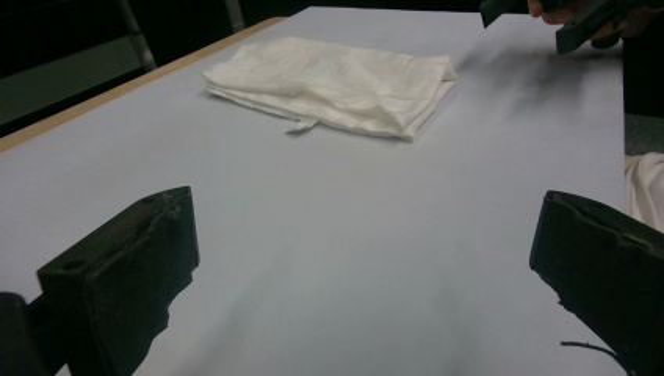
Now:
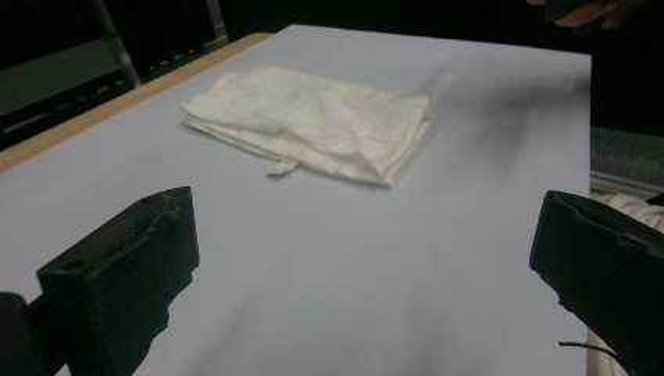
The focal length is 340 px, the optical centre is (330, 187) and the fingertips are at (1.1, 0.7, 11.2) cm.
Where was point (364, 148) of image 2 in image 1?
[384, 104]
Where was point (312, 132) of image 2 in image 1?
[332, 92]
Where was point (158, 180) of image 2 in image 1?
[173, 147]
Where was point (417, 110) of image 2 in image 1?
[438, 67]
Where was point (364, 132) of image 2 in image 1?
[384, 91]
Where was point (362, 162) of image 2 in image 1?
[383, 116]
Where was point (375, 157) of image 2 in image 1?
[396, 110]
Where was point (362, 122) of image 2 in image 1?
[382, 83]
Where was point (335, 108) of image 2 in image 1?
[355, 71]
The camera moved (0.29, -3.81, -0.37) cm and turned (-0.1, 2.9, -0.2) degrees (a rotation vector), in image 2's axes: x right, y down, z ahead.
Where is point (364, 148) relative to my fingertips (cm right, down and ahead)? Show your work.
Same point in image 1: (384, 104)
Lens distortion: small
Corrected for the turn = (384, 104) rotated by (0.1, -2.9, 0.2) degrees = (367, 104)
Shift in y = 104 - 148 = -44 px
Pixels from centre = 104 - 187 = -83 px
Depth = (focal length · move down - pixels from centre · move ahead) / shift = (340 · (-3.81) - (-83) · (-0.37)) / (-44) = (-1295.4 - 30.71) / (-44) = -1326.11 / (-44) = 30.1 cm
Right of the camera = (x - centre x) · depth / focal length = (364 - 330) · 30.1 / 340 = 3.0 cm
Down from the camera = (y - centre y) · depth / focal length = (148 - 187) · 30.1 / 340 = -3.5 cm
Offset = (right, down, depth) - fingertips = (3.0, -3.5, 30.1) - (1.1, 0.7, 11.2) = (1.9, -4.2, 18.9) cm
If I closed now, would that point be between the fingertips? no
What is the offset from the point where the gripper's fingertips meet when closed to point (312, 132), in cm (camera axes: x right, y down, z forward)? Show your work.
Same point in image 1: (332, 92)
Lens distortion: small
Corrected for the turn = (332, 92) rotated by (0.1, -2.9, 0.2) degrees = (315, 91)
Shift in y = 91 - 132 = -41 px
Pixels from centre = 91 - 187 = -96 px
Depth = (focal length · move down - pixels from centre · move ahead) / shift = (340 · (-3.81) - (-96) · (-0.37)) / (-41) = (-1295.4 - 35.52) / (-41) = -1330.92 / (-41) = 32.5 cm
Right of the camera = (x - centre x) · depth / focal length = (312 - 330) · 32.5 / 340 = -1.7 cm
Down from the camera = (y - centre y) · depth / focal length = (132 - 187) · 32.5 / 340 = -5.3 cm
Offset = (right, down, depth) - fingertips = (-1.7, -5.3, 32.5) - (1.1, 0.7, 11.2) = (-2.8, -6.0, 21.3) cm
If I closed now, would that point be between the fingertips? no
